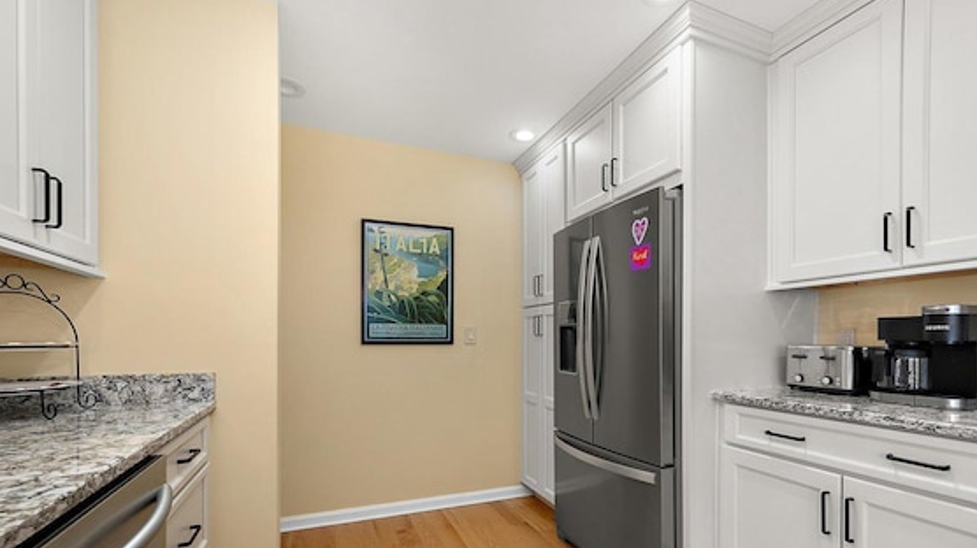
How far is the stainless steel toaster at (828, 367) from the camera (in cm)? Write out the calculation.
Opposite edges: (785, 368), (871, 370)
Physical span ≈ 32.9 cm
Span in the image = √((871 − 785)² + (370 − 368)²) = 86 px
Focal length ≈ 480 px
Distance = focal length × physical span ÷ span in the image = 480 × 32.9 ÷ 86 = 183.6 cm
